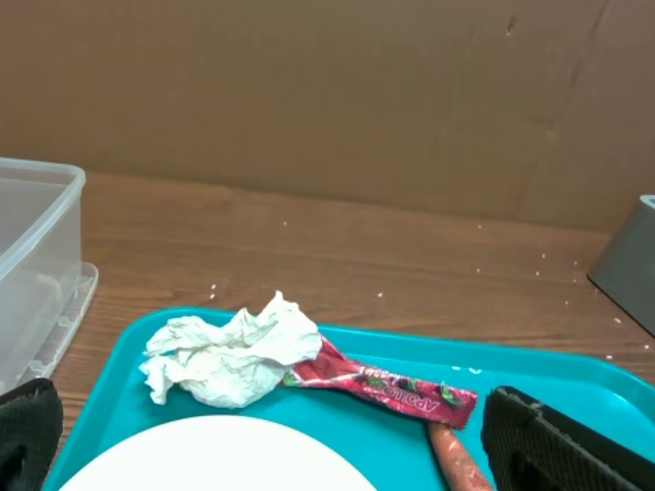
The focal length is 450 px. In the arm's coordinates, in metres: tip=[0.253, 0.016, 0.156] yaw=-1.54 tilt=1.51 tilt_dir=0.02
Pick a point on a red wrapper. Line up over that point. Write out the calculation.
Red wrapper: pixel (438, 403)
Going straight down, the gripper lands: below the picture
Offset right in the picture: about 0.124 m
Offset up in the picture: about 0.130 m
Picture right, in the arm's axes = (cos(yaw), sin(yaw)) = (cos(-1.54), sin(-1.54)) = (0.031, -1.000)
Picture up, in the arm's axes = (-sin(yaw), cos(yaw)) = (1.000, 0.031)
Move = offset right * picture right + offset up * picture up = 0.124 * (0.031, -1.000) + 0.130 * (1.000, 0.031) = (0.134, -0.120) m
Target = tip + move = (0.253, 0.016) + (0.134, -0.120) = (0.387, -0.104) m
Distance to move = sqrt(0.134^2 + (-0.120)^2) = 0.180 m
Already lined up (within 0.02 m)? 0.180 >= 0.02, so no
